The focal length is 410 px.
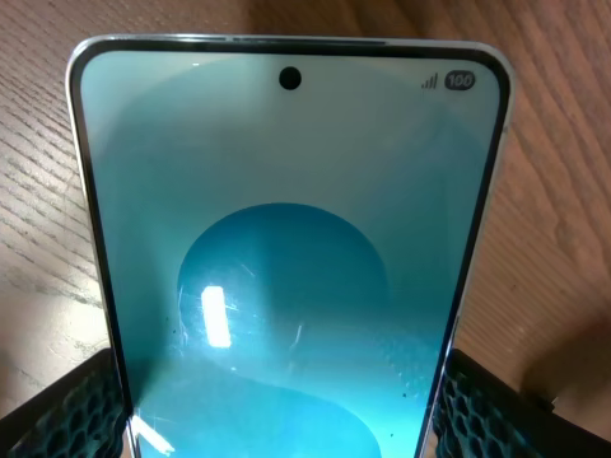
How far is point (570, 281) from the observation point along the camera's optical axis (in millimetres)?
279

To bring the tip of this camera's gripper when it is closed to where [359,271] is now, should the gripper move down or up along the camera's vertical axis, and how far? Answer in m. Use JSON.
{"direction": "up", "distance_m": 0.026}

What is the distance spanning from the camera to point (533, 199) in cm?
24.4

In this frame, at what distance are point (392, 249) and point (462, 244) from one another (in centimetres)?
1.3

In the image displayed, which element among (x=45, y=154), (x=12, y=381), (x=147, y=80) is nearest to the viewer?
(x=147, y=80)

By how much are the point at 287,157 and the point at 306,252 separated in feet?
0.060

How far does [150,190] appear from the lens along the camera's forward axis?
7.1 cm

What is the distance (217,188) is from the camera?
7.2cm

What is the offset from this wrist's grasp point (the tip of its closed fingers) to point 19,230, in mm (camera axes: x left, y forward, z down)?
(127, 90, -33)

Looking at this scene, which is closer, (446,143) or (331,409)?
(446,143)

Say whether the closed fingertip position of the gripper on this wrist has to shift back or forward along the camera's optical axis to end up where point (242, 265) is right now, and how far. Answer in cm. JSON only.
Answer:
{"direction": "back", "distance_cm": 1.7}

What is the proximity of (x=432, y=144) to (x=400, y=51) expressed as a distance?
16 millimetres

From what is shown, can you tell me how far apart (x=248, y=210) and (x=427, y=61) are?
0.038 metres

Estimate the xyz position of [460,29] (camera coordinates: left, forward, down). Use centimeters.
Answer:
(-7.0, 19.3, -9.1)

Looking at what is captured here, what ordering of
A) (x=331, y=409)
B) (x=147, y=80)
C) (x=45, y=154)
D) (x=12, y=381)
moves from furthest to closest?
(x=12, y=381) → (x=45, y=154) → (x=331, y=409) → (x=147, y=80)

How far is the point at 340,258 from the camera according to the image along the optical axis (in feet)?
0.256

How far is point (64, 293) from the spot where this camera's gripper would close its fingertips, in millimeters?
158

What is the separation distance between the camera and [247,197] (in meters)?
0.073

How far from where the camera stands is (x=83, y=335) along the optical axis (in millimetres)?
216

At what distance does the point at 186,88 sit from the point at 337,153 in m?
0.027

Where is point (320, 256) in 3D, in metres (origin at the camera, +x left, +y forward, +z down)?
(-0.003, 0.078, 0.005)

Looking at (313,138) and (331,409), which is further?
(331,409)

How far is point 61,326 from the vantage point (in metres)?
0.210

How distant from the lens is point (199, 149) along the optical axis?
0.069 meters

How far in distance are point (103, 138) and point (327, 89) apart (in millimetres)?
38

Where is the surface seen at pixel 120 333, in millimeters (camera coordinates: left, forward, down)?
(39, 83, 22)

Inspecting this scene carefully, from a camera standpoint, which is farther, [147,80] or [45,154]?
[45,154]
